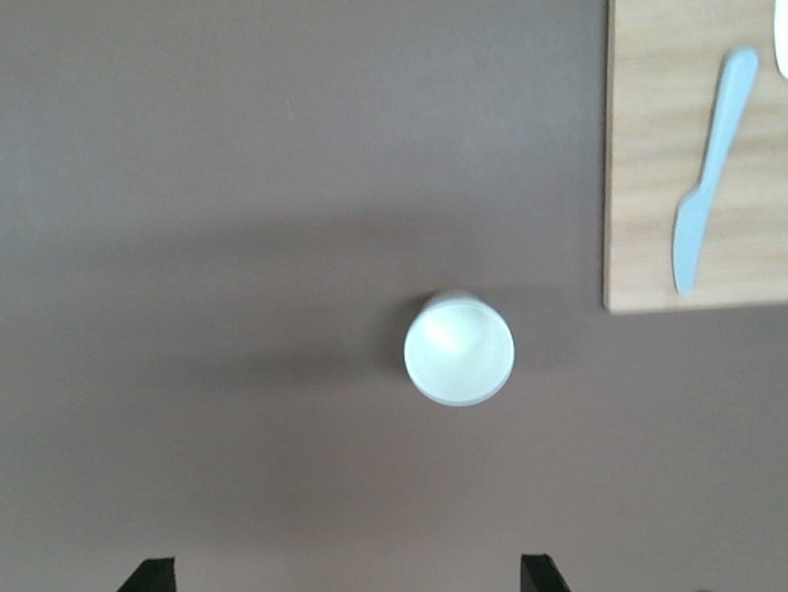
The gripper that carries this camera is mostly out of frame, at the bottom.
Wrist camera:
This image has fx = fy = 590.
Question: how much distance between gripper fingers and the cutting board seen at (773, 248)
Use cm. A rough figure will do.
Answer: About 44 cm straight-line.

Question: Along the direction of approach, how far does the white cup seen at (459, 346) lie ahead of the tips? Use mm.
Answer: The white cup seen at (459, 346): 294 mm.

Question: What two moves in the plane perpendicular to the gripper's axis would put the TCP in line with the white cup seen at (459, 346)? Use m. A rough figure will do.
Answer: Aligning the claw with the white cup seen at (459, 346) in the gripper's own frame takes 0.07 m to the right and 0.03 m up.

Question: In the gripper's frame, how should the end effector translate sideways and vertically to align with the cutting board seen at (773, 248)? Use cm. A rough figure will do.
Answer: Move the gripper 31 cm to the right and 11 cm up.

